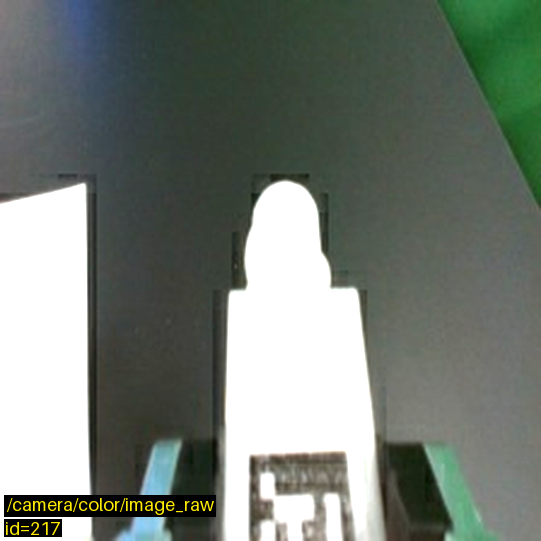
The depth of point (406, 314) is 19.1 centimetres.
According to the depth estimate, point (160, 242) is 19.2 centimetres from the camera.
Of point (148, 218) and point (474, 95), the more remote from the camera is point (474, 95).
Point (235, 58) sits 24.8 centimetres from the camera.
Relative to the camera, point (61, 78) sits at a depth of 22.6 centimetres.
